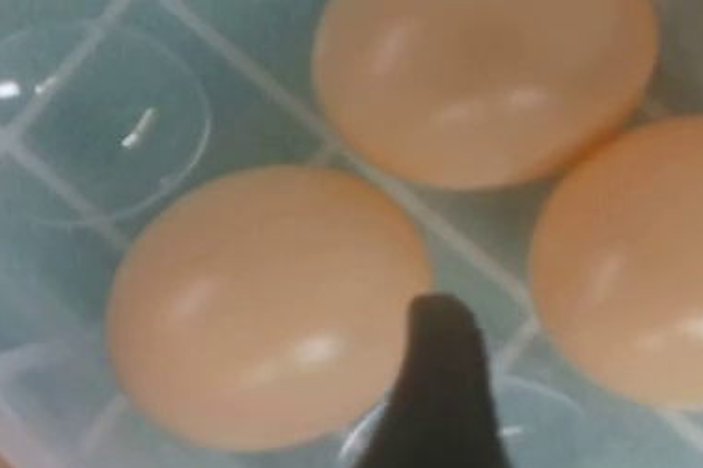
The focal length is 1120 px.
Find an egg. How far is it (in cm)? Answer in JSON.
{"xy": [698, 263], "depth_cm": 15.9}
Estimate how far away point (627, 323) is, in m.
0.161
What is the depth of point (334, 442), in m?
0.203
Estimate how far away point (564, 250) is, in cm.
16.8
